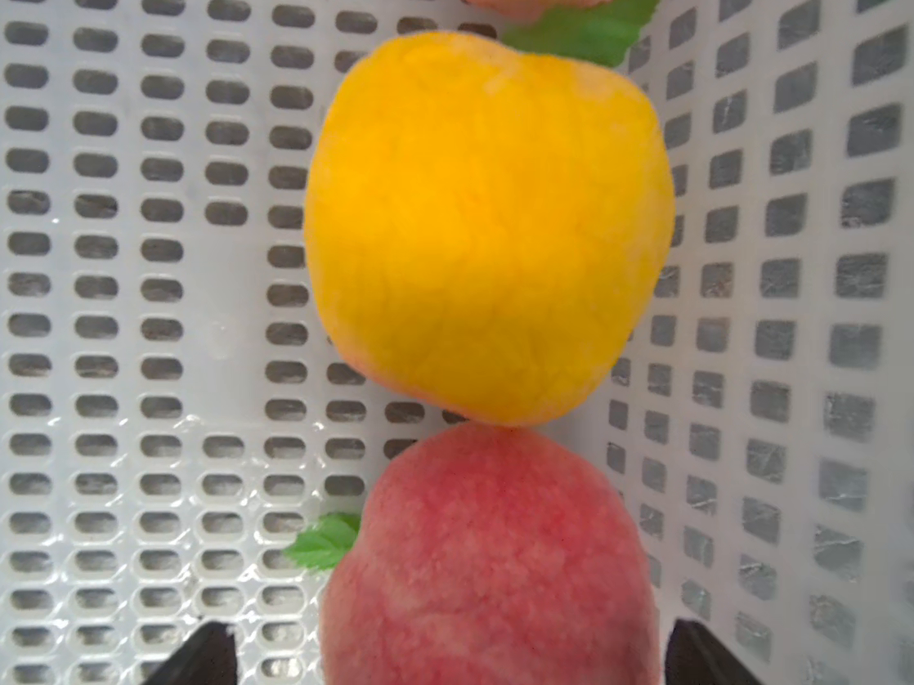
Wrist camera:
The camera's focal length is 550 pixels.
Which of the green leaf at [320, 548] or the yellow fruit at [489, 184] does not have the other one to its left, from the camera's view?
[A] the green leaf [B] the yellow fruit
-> A
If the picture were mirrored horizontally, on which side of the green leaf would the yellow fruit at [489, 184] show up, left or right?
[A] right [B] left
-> B
